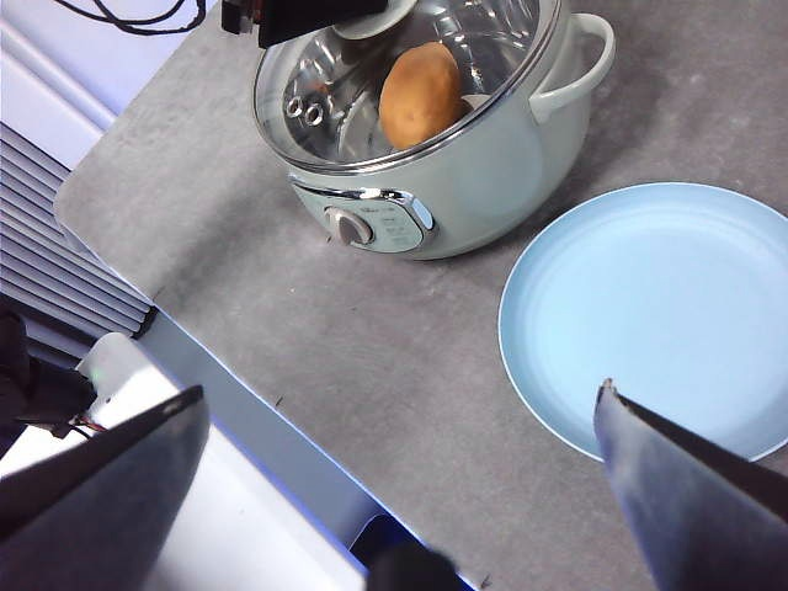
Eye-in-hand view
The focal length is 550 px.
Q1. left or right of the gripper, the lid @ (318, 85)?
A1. Left.

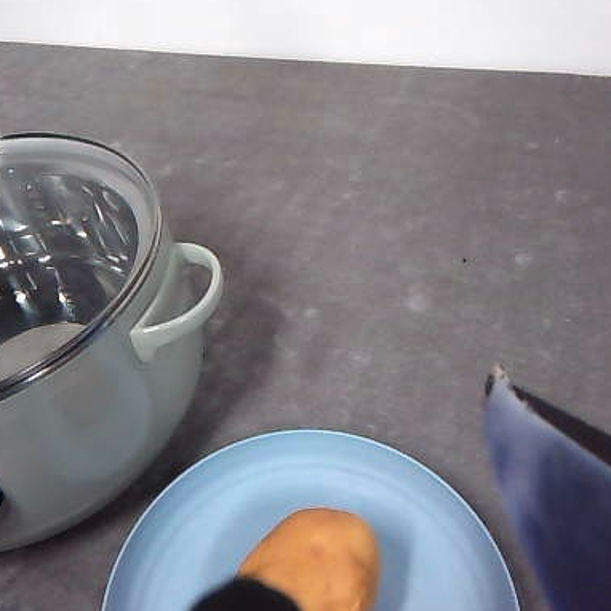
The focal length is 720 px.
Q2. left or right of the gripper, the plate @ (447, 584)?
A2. Right.

